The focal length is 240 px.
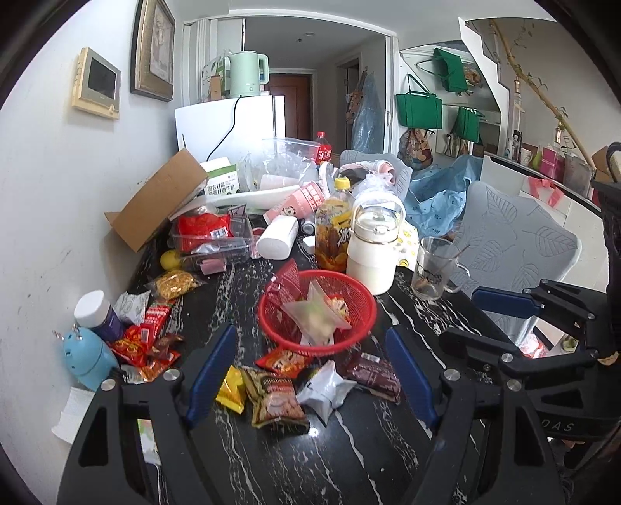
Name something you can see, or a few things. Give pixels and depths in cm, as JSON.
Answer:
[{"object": "cluttered black marble counter", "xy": [373, 439], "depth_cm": 22.8}]

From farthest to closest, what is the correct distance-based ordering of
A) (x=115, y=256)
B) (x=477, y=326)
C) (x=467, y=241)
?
(x=467, y=241) → (x=115, y=256) → (x=477, y=326)

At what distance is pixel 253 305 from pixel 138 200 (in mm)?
323

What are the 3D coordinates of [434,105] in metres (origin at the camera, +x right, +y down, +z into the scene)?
(1.069, -1.348, 1.511)

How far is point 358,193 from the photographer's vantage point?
2.277 feet

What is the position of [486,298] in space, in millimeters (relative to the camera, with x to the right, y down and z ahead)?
(134, 27, 144)

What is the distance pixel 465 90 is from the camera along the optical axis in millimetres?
1481

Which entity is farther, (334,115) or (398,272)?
(334,115)

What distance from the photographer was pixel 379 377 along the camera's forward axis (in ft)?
0.932

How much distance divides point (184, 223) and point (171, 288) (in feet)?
0.563

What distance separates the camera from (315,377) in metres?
0.284

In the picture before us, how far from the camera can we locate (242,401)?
25.1 centimetres

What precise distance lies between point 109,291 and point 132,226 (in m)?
0.164

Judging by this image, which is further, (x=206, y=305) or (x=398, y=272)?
(x=398, y=272)

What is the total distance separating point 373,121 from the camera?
1.904m

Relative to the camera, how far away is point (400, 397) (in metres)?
0.274

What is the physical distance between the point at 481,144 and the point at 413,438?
4429mm

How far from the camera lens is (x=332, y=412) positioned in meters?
0.265
